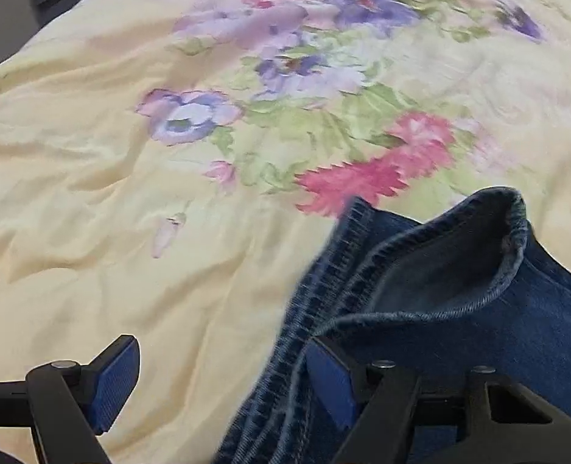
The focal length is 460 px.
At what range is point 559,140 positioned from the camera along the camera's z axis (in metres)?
0.300

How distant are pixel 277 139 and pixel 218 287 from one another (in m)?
0.119

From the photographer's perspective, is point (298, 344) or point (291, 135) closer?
point (298, 344)

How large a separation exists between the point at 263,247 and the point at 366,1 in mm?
326

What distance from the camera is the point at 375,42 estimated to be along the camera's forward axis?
0.382m

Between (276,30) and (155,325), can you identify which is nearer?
(155,325)

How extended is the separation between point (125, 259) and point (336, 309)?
4.79 inches

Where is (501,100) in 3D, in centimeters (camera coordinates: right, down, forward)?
(17.5, -10.3, 32.3)

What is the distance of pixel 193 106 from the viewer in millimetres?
331

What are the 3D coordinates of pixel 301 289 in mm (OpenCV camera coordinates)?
(7, 26, 204)

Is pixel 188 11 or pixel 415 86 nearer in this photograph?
pixel 415 86

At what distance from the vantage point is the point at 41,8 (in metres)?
1.915

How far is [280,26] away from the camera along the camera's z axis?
0.394 metres

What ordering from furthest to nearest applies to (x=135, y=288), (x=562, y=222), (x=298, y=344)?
(x=562, y=222), (x=135, y=288), (x=298, y=344)

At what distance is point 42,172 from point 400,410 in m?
0.278

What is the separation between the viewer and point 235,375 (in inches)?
8.14

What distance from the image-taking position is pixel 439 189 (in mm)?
250

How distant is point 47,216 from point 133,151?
76 mm

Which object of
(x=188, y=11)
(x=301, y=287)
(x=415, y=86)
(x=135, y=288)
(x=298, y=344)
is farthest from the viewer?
(x=188, y=11)

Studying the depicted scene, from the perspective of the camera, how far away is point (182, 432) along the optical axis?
7.45 inches

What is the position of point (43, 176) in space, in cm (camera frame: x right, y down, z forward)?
(-16.1, -3.8, 27.3)

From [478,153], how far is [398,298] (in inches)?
5.13

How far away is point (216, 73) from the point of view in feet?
1.162
